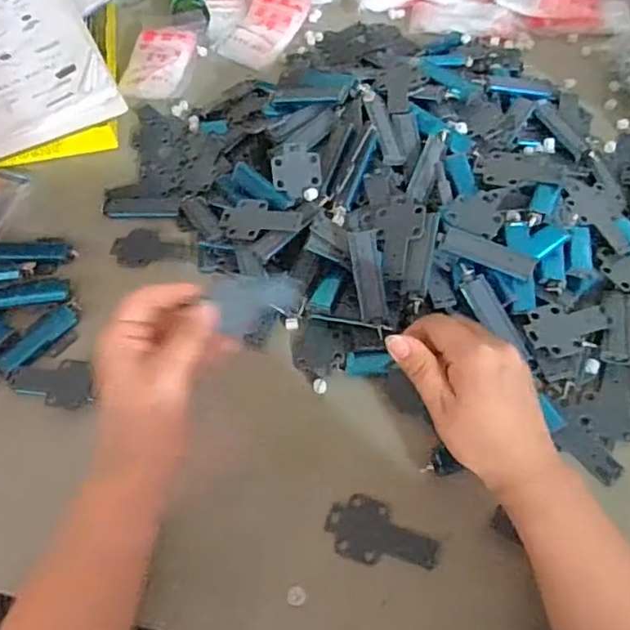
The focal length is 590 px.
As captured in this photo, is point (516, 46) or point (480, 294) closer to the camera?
point (480, 294)

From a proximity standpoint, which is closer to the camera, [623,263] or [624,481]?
[624,481]

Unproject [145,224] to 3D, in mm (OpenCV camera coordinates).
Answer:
(-171, -92, 583)

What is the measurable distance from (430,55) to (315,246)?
0.33 metres

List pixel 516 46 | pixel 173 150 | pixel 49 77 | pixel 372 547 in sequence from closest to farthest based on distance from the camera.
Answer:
pixel 372 547 < pixel 49 77 < pixel 173 150 < pixel 516 46

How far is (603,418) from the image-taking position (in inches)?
18.26

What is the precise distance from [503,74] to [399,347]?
0.41m

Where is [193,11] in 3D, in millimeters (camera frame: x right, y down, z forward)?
(-153, -382, 719)

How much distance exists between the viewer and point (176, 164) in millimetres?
611

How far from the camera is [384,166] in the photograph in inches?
20.85

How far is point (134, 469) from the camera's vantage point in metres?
0.36

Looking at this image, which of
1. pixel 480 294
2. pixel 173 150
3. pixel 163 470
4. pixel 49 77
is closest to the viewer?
pixel 163 470

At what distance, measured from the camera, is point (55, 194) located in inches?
23.85

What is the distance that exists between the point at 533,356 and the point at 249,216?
266 mm

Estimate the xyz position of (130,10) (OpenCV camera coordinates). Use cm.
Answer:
(-25.7, -42.3, 79.0)

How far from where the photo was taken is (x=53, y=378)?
491 mm

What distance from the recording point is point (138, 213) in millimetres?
590

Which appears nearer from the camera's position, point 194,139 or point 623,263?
point 623,263

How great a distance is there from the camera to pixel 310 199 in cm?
53.1

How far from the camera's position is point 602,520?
354 mm

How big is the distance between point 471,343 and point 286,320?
0.579ft

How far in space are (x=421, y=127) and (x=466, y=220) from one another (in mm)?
119

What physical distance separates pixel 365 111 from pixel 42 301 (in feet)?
1.15
